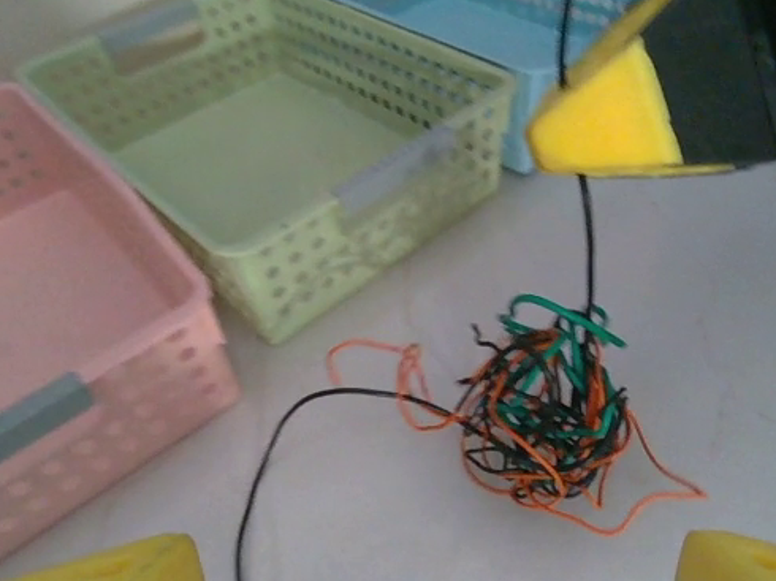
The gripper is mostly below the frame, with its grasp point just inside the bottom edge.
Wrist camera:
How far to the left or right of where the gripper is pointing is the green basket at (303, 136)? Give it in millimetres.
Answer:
Roughly 103 mm left for the green basket at (303, 136).
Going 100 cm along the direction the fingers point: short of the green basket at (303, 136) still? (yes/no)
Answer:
no
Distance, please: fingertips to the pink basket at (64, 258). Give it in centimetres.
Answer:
Looks like 41.4 cm.
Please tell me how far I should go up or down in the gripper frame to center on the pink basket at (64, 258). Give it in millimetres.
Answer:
The up/down offset of the pink basket at (64, 258) from the tool axis, in the gripper frame, is 63 mm down.
